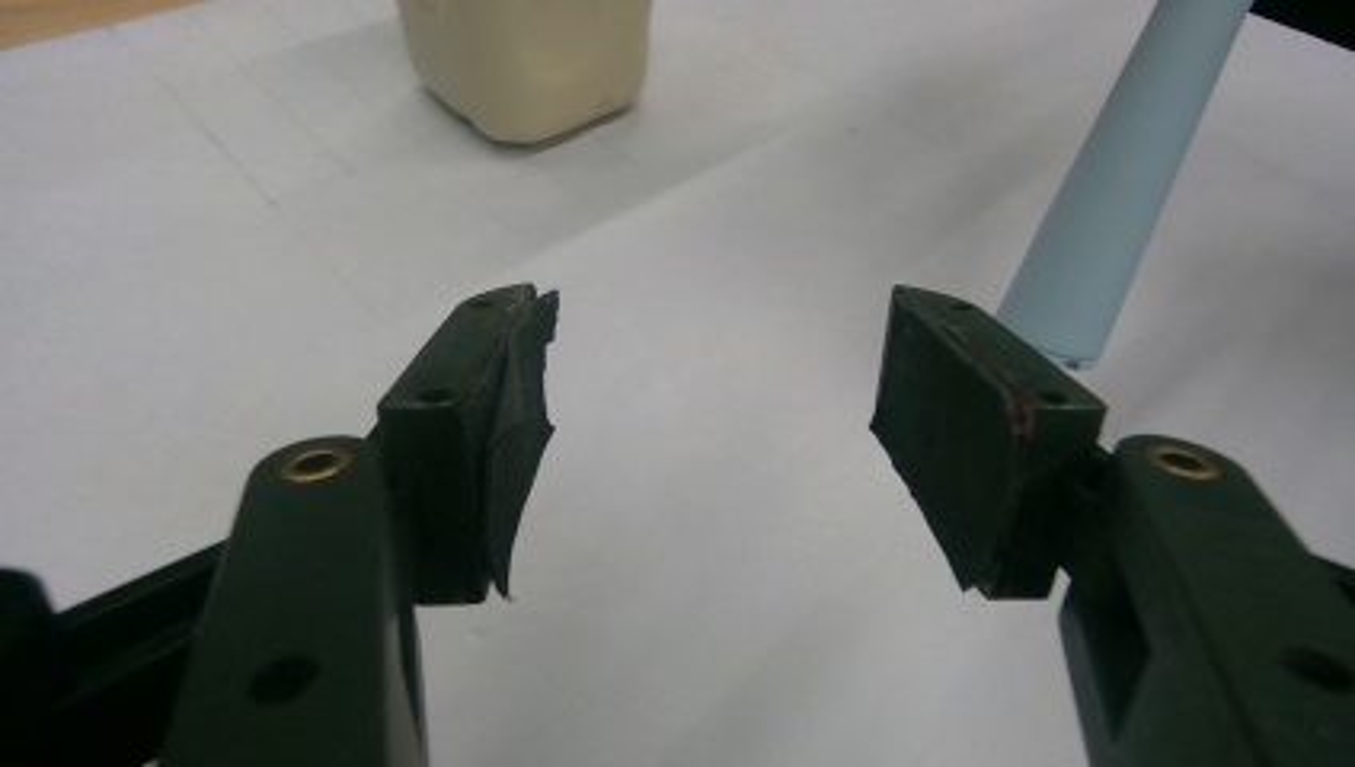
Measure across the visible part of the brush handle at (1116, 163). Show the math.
Actual size ≈ 2.4 cm
Edge pixels: (1085, 148), (1168, 189)
Apparent size = √((1168 - 1085)² + (189 - 148)²) = 93 px
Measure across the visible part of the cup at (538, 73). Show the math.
Actual size ≈ 9.1 cm
Edge pixels: (417, 73), (643, 73)
Apparent size = 643 - 417 = 226 px
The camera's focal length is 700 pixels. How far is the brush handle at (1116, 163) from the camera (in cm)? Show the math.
Depth = focal length · actual size / apparent size = 700 · 2.4 / 93 = 18.1 cm
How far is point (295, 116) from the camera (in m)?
0.281
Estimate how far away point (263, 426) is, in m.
0.197
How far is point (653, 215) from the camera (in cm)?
26.7
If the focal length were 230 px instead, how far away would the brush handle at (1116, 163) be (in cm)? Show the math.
Depth = focal length · actual size / apparent size = 230 · 2.4 / 93 = 5.9 cm
